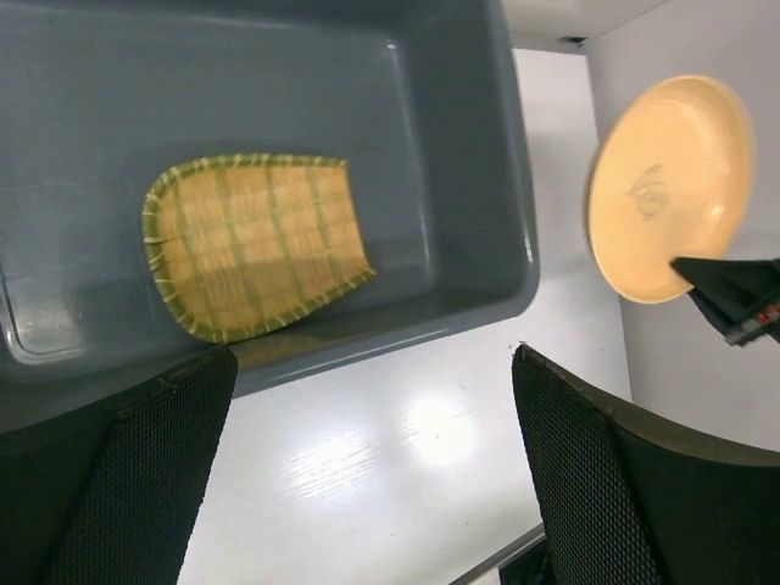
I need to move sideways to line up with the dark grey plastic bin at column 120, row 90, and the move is 24cm left.
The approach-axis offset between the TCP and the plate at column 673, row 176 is 29cm.
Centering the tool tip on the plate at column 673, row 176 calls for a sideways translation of 27cm right.
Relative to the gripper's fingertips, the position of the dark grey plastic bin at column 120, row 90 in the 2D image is higher.
